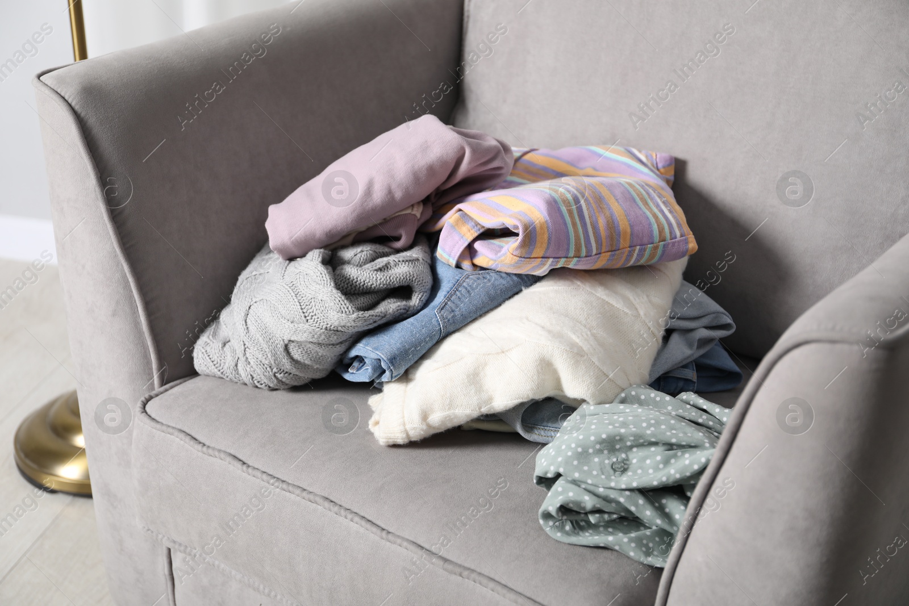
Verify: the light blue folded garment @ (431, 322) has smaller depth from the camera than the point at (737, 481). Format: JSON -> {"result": false}
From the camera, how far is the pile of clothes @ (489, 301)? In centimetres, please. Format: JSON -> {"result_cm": 113.1}
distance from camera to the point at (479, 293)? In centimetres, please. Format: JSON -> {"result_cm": 113.0}
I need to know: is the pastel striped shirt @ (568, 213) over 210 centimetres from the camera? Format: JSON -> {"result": false}
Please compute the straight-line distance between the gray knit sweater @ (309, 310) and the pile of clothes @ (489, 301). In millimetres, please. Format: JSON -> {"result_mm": 182}
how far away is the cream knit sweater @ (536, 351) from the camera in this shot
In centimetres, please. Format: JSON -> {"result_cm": 105.5}
